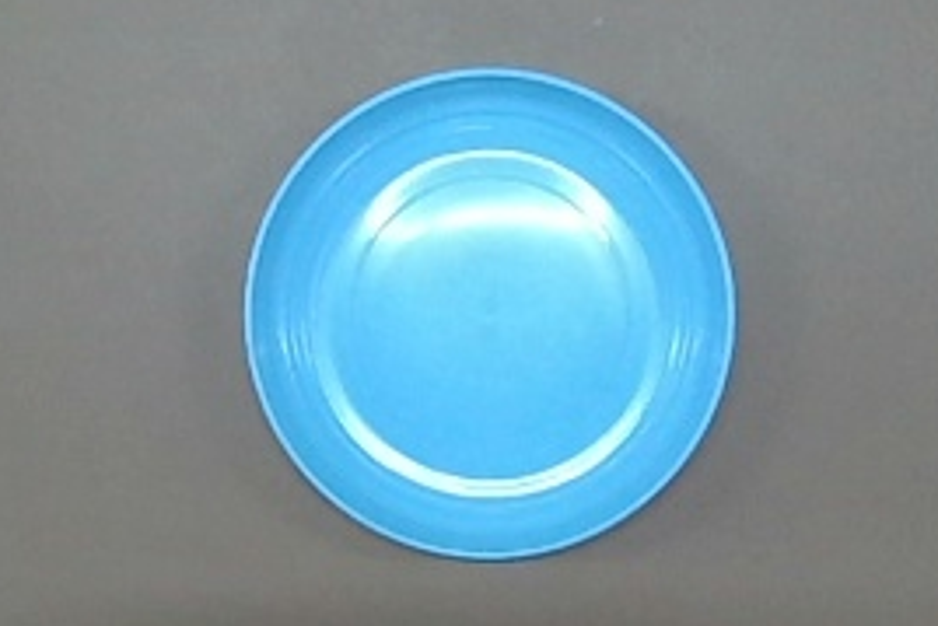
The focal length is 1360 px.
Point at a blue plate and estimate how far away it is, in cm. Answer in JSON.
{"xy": [488, 288], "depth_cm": 56.1}
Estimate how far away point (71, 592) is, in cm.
58.7
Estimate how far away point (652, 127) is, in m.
0.56
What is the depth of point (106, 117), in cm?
57.1
